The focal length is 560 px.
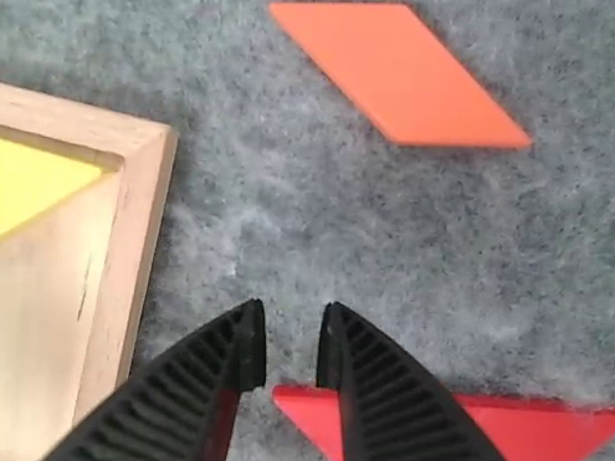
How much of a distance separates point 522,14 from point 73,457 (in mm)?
144

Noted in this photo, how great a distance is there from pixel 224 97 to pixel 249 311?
6.6cm

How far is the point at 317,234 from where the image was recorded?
15.5 cm

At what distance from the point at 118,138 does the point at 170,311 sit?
50 millimetres

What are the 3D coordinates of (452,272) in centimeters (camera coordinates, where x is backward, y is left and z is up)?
(-15.6, -4.0, -1.2)

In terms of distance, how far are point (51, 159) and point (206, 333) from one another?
73 millimetres

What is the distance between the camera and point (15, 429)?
0.531 ft

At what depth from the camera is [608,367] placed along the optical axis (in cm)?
15.6

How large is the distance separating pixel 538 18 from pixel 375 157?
55 millimetres

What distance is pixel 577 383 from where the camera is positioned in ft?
0.513

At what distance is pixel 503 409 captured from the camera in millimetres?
152

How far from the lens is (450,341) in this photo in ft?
0.518

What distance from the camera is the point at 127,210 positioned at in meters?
0.149

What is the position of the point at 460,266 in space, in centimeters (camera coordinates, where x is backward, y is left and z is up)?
(-15.6, -4.2, -1.0)

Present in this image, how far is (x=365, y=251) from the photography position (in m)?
0.156

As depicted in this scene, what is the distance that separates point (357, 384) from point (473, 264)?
6.9 centimetres

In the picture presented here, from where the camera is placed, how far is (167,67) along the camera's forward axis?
153 mm

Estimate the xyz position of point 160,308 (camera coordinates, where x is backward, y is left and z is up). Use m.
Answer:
(-0.158, 0.041, -0.022)
